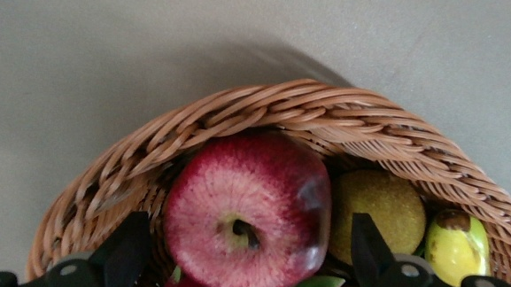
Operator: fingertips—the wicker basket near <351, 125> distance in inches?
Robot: 3 in
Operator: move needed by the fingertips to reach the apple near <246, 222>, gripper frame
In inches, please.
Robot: 0 in to the left; 1 in up; 1 in back
